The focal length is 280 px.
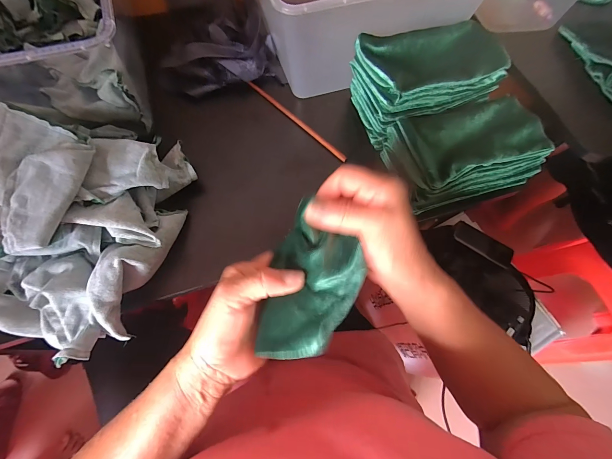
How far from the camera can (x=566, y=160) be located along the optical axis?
780mm

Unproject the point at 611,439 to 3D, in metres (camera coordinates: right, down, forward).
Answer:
(0.248, 0.171, 0.227)

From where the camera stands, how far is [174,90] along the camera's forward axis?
1.333 feet

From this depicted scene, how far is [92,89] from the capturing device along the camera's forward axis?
1.046 ft

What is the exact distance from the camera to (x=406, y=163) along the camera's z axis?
33.1 centimetres

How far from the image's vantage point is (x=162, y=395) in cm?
22.8

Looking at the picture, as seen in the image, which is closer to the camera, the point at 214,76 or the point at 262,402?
the point at 262,402

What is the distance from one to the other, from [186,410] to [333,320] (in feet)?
0.471

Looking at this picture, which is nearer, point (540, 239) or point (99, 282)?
point (99, 282)

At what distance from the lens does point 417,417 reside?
8.98 inches

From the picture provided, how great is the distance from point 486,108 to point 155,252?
435 millimetres

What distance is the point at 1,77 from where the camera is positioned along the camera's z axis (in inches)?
12.12

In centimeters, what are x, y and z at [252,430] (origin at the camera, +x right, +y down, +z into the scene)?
(-4.7, 17.6, 24.4)

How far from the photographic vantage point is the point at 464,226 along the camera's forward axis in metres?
0.613

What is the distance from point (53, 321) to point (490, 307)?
70.0cm

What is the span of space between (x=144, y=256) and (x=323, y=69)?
35.0 centimetres

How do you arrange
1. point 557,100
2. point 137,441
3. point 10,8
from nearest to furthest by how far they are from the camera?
1. point 137,441
2. point 10,8
3. point 557,100

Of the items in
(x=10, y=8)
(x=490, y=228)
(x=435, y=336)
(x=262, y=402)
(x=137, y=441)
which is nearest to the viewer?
(x=137, y=441)

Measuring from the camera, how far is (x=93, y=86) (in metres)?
0.318

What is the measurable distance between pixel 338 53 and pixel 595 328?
134.1cm

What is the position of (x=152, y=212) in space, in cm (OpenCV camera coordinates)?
(-17.7, -1.9, 32.0)

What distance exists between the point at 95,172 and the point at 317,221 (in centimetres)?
24.8
